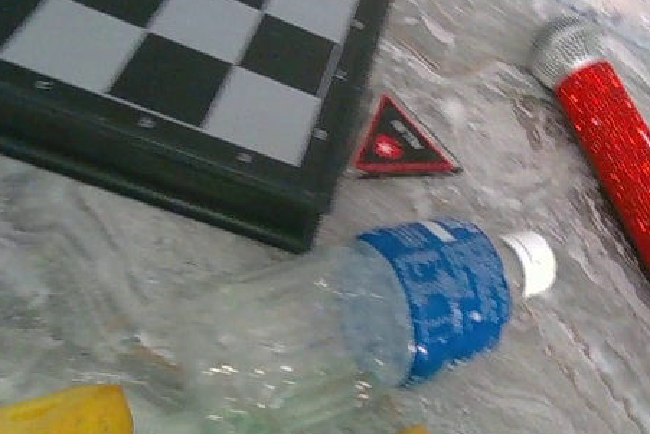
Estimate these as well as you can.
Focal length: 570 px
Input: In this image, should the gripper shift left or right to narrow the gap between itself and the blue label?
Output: right
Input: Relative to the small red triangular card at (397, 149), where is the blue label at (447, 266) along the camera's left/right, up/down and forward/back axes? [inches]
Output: 0.8 to the right, 2.1 down, 3.7 back
